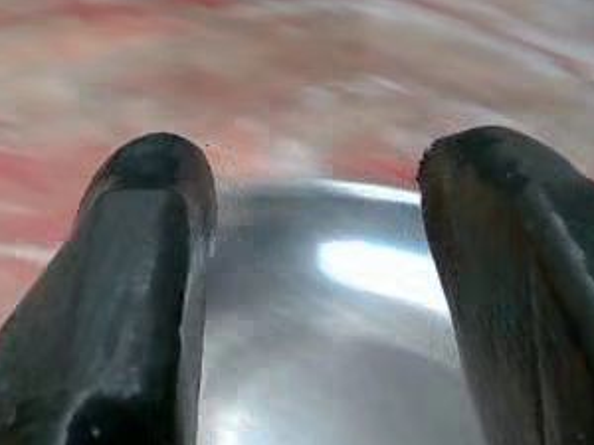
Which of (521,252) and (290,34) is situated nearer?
(521,252)

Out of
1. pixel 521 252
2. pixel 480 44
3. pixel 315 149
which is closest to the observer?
pixel 521 252

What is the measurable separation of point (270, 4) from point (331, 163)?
236 millimetres

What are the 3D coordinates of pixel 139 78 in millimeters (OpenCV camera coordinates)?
(-91, -83, 447)

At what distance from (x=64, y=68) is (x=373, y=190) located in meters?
0.238

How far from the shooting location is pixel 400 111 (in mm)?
436

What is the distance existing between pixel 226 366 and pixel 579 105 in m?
0.296

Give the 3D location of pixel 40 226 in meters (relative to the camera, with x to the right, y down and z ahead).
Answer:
(-0.105, 0.002, 0.315)

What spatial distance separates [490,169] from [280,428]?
0.168m

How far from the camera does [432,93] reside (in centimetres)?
45.9

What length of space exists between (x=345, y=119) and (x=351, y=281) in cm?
15.2

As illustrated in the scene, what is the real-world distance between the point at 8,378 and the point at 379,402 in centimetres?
19.9

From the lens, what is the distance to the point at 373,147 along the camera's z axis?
1.302 feet

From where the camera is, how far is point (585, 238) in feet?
0.235

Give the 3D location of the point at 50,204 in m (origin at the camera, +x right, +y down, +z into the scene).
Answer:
(-0.105, -0.007, 0.330)

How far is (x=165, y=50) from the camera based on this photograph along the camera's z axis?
484 mm

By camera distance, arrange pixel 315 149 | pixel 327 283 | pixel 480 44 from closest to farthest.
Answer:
pixel 327 283
pixel 315 149
pixel 480 44

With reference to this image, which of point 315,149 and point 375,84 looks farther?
point 375,84

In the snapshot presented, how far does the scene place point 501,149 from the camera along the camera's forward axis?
0.088m

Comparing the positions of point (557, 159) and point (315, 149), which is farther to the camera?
point (315, 149)

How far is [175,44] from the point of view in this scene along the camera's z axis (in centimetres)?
49.5

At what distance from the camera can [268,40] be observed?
51.3 centimetres

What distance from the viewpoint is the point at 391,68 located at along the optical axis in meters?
0.486
